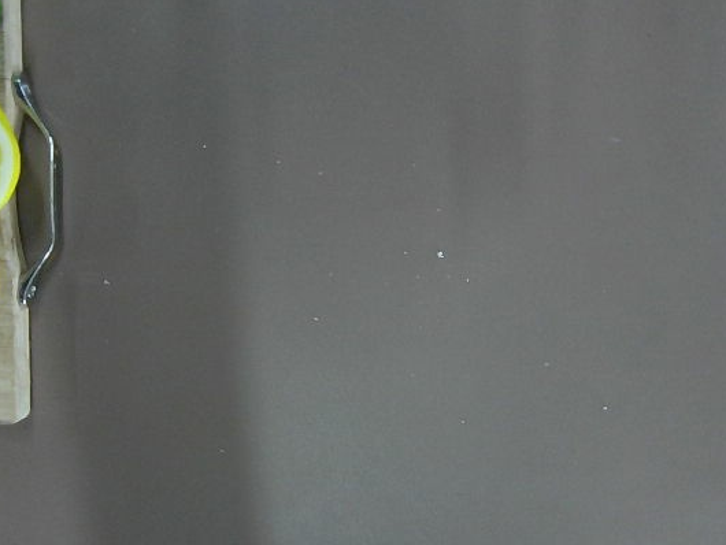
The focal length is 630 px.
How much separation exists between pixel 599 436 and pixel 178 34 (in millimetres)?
306

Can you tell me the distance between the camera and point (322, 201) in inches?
13.00

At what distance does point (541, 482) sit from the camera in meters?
0.35

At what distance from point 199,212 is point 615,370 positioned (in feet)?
0.78

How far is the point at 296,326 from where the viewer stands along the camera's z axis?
13.18 inches

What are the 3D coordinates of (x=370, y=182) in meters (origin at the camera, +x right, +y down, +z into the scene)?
(0.004, -0.047, 0.330)

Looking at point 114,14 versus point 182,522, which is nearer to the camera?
point 114,14

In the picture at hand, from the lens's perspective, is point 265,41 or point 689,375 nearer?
point 265,41

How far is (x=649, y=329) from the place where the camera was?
0.34 meters

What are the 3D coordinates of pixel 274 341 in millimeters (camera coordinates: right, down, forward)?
(-47, 37, 335)

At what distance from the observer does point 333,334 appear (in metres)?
0.34

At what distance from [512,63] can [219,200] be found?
0.546 ft

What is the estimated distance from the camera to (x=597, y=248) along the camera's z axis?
33.8cm

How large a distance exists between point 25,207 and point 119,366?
0.10 metres

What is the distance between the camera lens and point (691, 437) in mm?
348

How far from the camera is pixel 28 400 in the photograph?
0.33 meters

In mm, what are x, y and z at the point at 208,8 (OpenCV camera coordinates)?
(-78, -134, 320)

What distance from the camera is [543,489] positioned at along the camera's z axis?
34.7cm

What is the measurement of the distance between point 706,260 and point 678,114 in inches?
3.07

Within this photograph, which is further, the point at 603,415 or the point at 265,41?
the point at 603,415

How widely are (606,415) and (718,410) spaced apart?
6.1 centimetres
